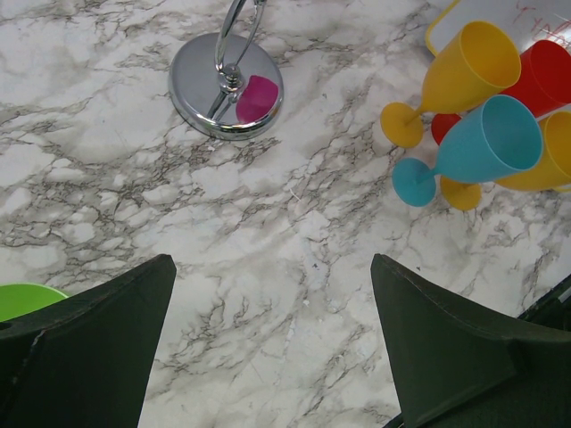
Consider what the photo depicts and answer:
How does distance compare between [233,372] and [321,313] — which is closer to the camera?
[233,372]

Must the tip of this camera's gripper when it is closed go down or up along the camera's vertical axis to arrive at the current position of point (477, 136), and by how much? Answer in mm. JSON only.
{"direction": "up", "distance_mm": 102}

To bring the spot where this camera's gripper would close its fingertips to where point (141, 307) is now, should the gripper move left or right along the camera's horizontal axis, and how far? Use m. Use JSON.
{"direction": "left", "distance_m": 0.042}

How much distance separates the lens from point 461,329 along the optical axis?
7.4cm

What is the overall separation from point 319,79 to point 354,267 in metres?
0.27

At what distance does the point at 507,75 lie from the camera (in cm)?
39.6

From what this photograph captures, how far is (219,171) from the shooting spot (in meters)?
0.43

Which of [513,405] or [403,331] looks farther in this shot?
[403,331]

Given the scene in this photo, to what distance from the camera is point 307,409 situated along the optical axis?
15.73 inches

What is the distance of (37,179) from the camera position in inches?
14.59

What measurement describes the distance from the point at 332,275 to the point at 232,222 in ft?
0.47

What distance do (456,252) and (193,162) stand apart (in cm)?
39.0

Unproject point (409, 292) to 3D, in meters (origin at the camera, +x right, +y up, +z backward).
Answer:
(0.036, -0.022, -0.104)

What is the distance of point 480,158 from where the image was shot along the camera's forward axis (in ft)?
1.18

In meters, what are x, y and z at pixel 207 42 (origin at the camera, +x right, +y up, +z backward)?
(-0.103, 0.225, -0.443)

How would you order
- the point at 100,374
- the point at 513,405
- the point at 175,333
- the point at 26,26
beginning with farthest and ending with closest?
the point at 26,26
the point at 175,333
the point at 100,374
the point at 513,405

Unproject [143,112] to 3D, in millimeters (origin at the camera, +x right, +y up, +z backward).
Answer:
(-176, 128, -420)

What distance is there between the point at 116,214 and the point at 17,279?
0.365 ft

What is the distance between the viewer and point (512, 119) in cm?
38.6

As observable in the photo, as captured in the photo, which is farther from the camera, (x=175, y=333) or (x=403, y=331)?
(x=175, y=333)

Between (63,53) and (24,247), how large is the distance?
0.23 metres

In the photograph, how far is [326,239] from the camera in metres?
0.45

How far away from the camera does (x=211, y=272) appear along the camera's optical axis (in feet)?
1.32

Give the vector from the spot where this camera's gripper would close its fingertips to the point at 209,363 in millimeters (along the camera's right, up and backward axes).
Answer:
(-80, -140, -231)

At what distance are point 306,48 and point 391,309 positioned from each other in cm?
48.1

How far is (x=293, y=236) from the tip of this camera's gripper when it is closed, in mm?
293

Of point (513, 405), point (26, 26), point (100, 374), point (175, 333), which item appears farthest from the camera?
point (26, 26)
